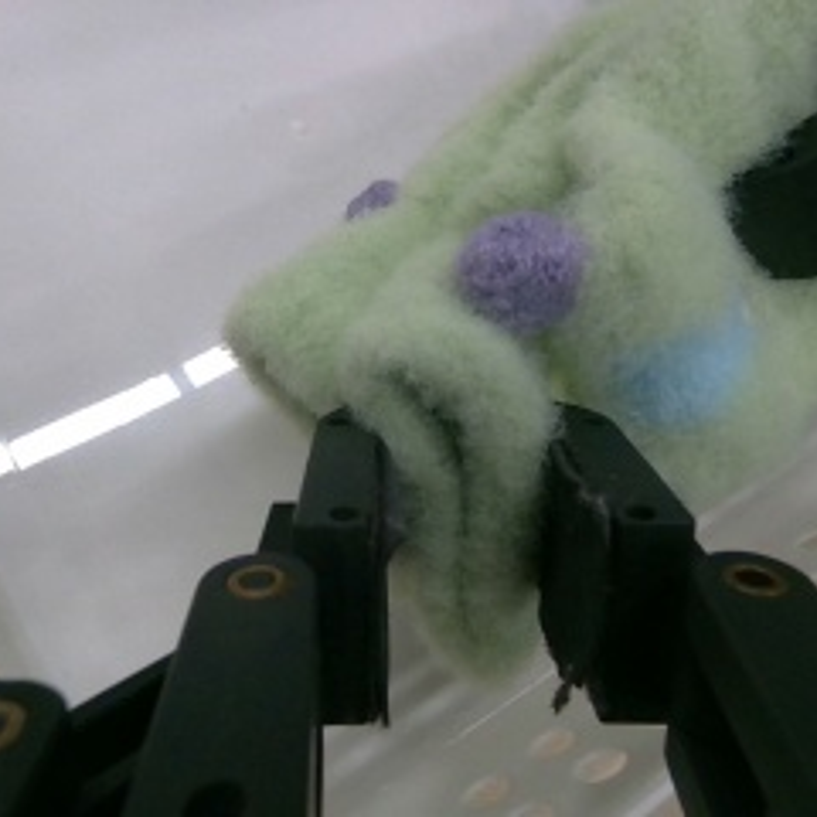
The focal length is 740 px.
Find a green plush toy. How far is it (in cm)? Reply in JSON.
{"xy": [536, 280], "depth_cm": 8.6}
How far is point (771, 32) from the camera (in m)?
0.09
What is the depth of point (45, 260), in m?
0.15
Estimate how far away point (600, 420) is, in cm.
9.4
